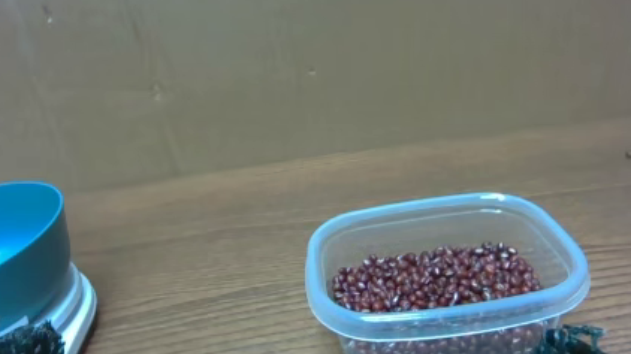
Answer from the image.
ok so point 564,69 and point 154,332, which one is further away from the camera in this shot
Point 564,69 is more distant.
If I'm looking through this camera, how far away is point 588,223?
The depth is 42.7 centimeters.
depth from camera for point 74,202
Estimated at 61.9 centimeters.
Camera distance of point 376,293?
Somewhere near 31.8 centimeters.
Need depth of point 470,35 from the camera.
Approximately 58.0 centimeters.
Tell me how far it is between point 470,35 and point 154,332.
47.0 centimeters
Where along the depth axis is point 545,142, counting from the camera?
Roughly 57.8 centimeters from the viewpoint.
